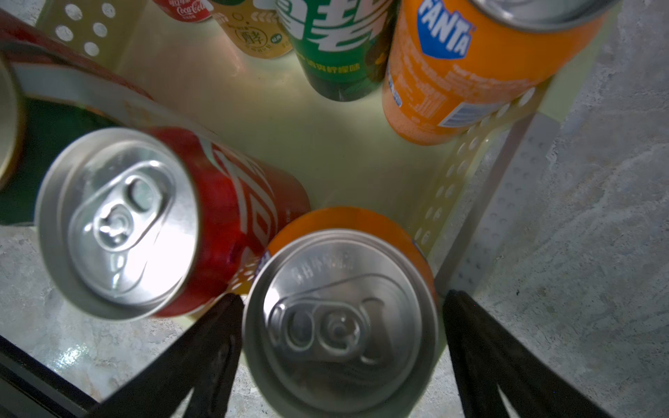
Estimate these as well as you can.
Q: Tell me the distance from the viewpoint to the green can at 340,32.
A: 11.2 cm
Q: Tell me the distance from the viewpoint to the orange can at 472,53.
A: 8.0 cm
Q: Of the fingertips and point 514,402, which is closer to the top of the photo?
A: the fingertips
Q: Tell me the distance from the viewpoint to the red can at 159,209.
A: 7.3 cm
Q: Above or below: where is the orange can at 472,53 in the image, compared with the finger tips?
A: above
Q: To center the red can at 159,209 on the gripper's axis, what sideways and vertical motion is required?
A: left: 5.7 cm and up: 5.4 cm
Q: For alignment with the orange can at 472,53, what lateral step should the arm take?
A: right: 4.5 cm
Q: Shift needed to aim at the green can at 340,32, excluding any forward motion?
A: left: 0.1 cm and up: 10.7 cm
